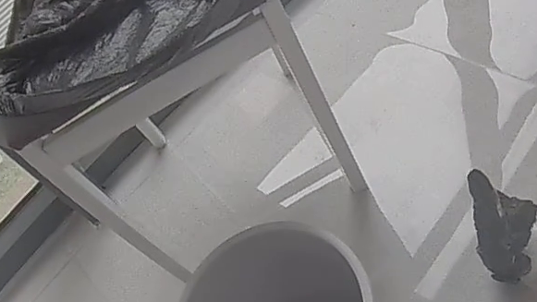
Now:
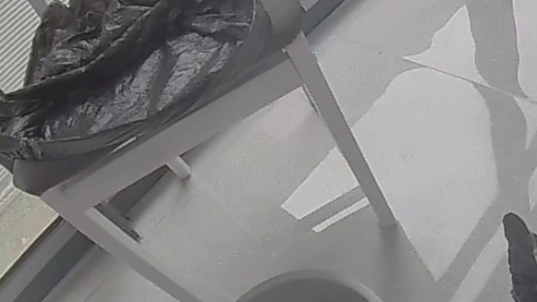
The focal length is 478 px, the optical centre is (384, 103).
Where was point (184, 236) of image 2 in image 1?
[158, 201]
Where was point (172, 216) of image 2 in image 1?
[147, 183]
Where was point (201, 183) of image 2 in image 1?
[176, 152]
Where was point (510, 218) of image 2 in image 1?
[474, 174]
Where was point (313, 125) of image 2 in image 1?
[289, 103]
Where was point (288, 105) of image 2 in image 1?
[264, 81]
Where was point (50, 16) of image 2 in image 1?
out of view
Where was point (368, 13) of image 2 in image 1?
out of view
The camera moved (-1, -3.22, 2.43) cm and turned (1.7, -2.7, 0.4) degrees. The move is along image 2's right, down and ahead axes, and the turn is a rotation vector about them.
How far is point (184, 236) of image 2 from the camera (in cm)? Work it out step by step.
Same point in image 1: (158, 201)
Lens distortion: too large to triangulate
Depth by eye ≈ 89.7 cm
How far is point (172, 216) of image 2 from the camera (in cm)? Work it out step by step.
Same point in image 1: (147, 183)
Lens distortion: too large to triangulate
Depth by eye ≈ 94.1 cm
